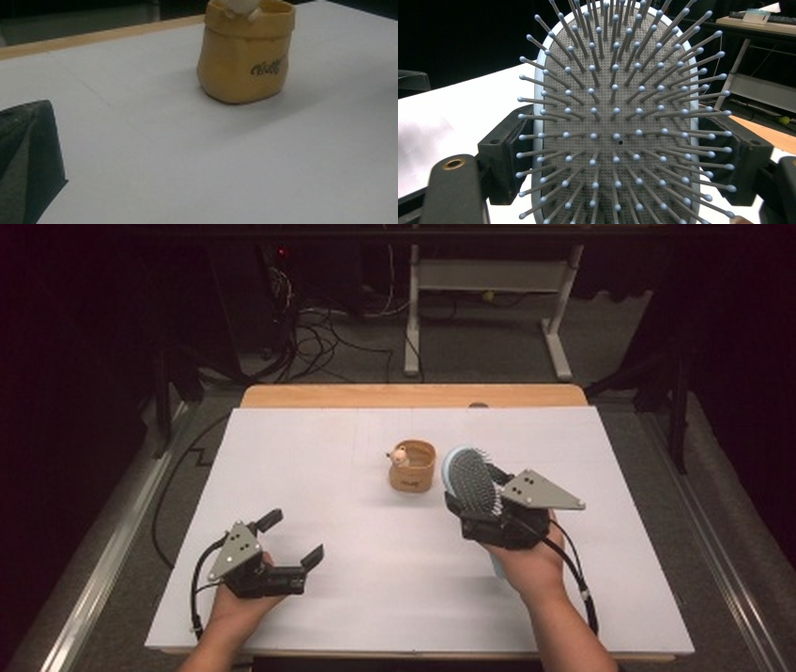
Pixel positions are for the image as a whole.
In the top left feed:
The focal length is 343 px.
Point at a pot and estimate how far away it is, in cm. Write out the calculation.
Position in the image: (245, 51)
Endpoints: (204, 43), (287, 56)
Apparent size = sqrt((287 - 204)^2 + (56 - 43)^2) = 84 px
Real size ≈ 7.3 cm
Depth = focal length * real size / apparent size = 343 * 7.3 / 84 = 29.8 cm
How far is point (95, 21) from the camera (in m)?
1.68
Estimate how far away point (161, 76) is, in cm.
34.4
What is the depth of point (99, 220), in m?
0.19
